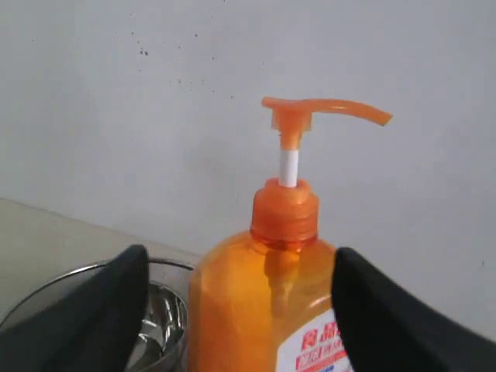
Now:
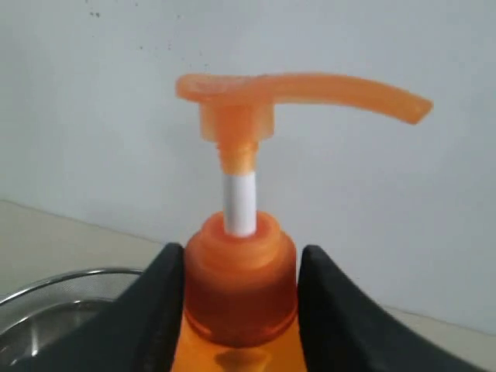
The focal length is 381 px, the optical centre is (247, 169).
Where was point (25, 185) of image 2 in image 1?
[64, 195]
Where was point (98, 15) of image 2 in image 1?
[146, 53]
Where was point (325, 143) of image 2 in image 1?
[329, 164]
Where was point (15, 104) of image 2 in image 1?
[65, 124]
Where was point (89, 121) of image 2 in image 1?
[129, 141]
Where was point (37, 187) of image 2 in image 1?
[75, 198]
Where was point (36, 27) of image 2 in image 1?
[91, 62]
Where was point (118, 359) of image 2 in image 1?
on the gripper
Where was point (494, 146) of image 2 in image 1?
[465, 170]
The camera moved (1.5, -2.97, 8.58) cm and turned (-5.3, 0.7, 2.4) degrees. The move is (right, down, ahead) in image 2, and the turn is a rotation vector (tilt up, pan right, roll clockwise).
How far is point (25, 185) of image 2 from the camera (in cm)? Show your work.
In image 1: (64, 195)
Lens distortion: small
Corrected for the turn = (64, 195) rotated by (5.3, -0.7, -2.4) degrees = (59, 168)
Parallax in x = 59 - 25 = 34 px
Pixels from centre = 59 - 247 = -188 px
Depth = (focal length * move right - pixels from centre * move ahead) / parallax = (381 * 1.5 - (-188) * 8.58) / 34 = (571.5 - (-1613.04)) / 34 = 2184.54 / 34 = 64.3 cm
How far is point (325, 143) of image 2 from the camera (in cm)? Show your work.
In image 1: (329, 164)
Lens distortion: small
Corrected for the turn = (329, 164) rotated by (5.3, -0.7, -2.4) degrees = (324, 125)
Parallax in y = 125 - 143 = -18 px
Pixels from centre = 125 - 169 = -44 px
Depth = (focal length * move down - pixels from centre * move ahead) / parallax = (381 * (-2.97) - (-44) * 8.58) / (-18) = (-1131.57 - (-377.52)) / (-18) = -754.05 / (-18) = 41.9 cm
